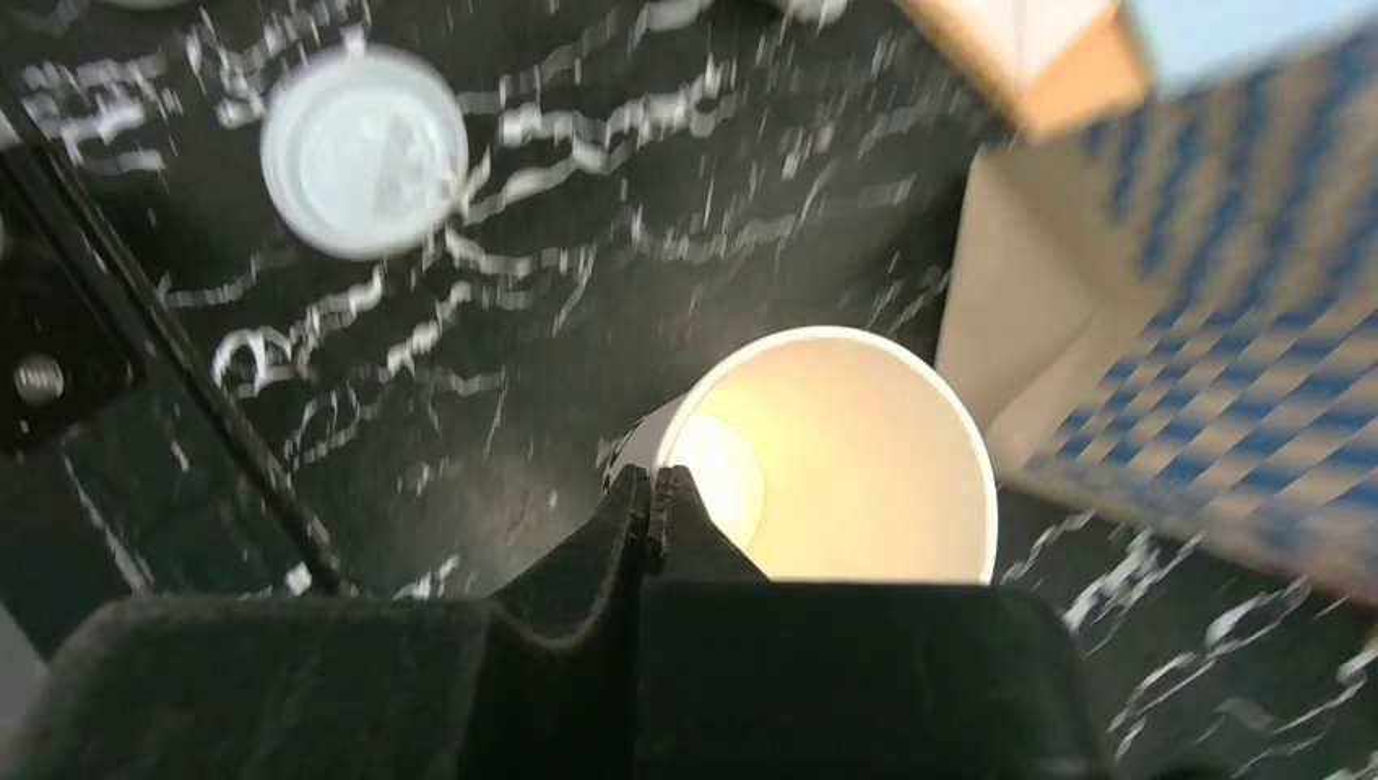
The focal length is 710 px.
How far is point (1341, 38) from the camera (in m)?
0.149
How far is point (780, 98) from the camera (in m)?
0.344
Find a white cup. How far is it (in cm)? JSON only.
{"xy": [819, 434], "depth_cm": 20.0}
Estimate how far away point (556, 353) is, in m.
0.335
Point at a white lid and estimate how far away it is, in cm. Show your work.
Pixel: (366, 142)
Edges: (335, 49), (392, 251)
Apparent size = sqrt((392 - 335)**2 + (251 - 49)**2) = 210 px
True size ~ 10.2 cm
Distance from the camera = focal length * true size / apparent size = 710 * 10.2 / 210 = 34.5 cm
